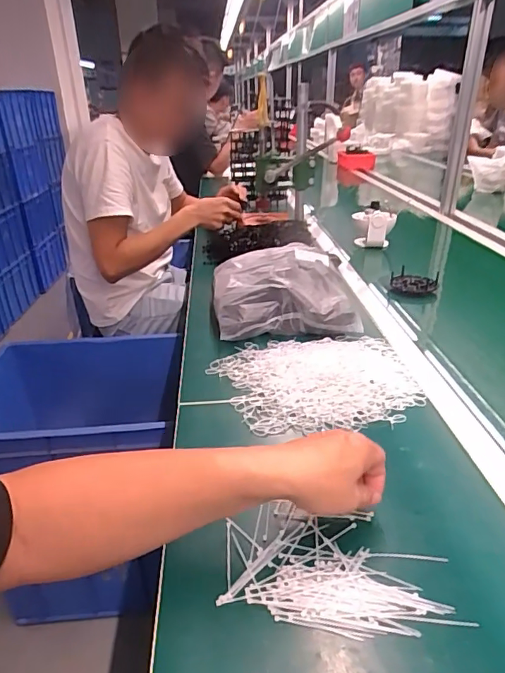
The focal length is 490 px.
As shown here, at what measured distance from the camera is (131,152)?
1261 mm

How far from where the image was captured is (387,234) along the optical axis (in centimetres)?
140.5

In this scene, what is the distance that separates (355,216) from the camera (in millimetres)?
1399

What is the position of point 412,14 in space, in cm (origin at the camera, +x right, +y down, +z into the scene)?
(59.7, -119.3, 195.4)

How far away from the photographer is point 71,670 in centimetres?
102.9

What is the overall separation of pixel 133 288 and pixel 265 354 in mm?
716

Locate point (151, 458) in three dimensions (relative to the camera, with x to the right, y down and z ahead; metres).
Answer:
(-0.083, 0.101, 0.396)

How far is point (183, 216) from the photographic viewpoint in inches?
49.68

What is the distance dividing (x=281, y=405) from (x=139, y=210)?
0.83 meters

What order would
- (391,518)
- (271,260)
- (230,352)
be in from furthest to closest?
(271,260), (230,352), (391,518)

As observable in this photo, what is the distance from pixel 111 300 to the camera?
1368 mm

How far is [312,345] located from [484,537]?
410 millimetres

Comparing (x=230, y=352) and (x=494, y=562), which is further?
(x=230, y=352)

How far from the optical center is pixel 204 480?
1.254ft

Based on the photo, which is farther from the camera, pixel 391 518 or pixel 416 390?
pixel 416 390

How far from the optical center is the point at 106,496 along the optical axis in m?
0.37

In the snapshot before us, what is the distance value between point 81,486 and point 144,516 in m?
0.05

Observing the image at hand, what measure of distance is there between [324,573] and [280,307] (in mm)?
497

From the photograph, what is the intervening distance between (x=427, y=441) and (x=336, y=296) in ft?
1.16

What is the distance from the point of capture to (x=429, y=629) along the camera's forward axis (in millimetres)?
367

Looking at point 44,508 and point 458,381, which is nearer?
point 44,508

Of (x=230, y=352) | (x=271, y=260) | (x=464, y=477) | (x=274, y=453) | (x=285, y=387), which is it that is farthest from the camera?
(x=271, y=260)

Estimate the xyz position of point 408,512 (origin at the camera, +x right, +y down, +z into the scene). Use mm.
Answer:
(159, 179, 484)
